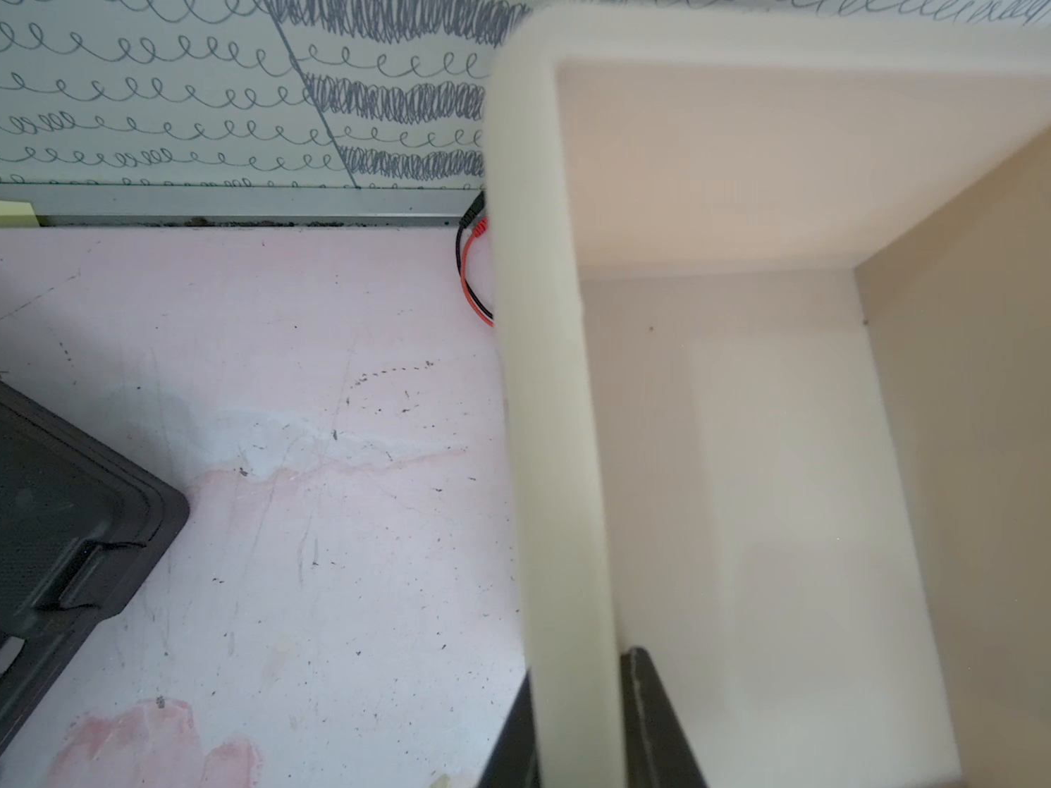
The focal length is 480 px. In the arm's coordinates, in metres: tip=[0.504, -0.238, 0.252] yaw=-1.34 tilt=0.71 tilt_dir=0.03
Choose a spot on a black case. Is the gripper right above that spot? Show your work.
Black case: at (52, 524)
Spot straight below the gripper: (591, 681)
Gap right in the picture ~ -0.230 m
Gap up in the picture ~ 0.029 m
Picture right, in the arm's axes = (cos(yaw), sin(yaw)) = (cos(-1.34), sin(-1.34)) = (0.229, -0.973)
Picture up, in the arm's axes = (-sin(yaw), cos(yaw)) = (0.973, 0.229)
Move = gap right * picture right + gap up * picture up = -0.230 * (0.229, -0.973) + 0.029 * (0.973, 0.229) = (-0.024, 0.230) m
Target = tip + move = (0.504, -0.238) + (-0.024, 0.230) = (0.480, -0.008) m
Length of the move = sqrt((-0.024)**2 + 0.230**2) = 0.231 m
Lined up (within 0.02 m)? 0.231 >= 0.02, so no
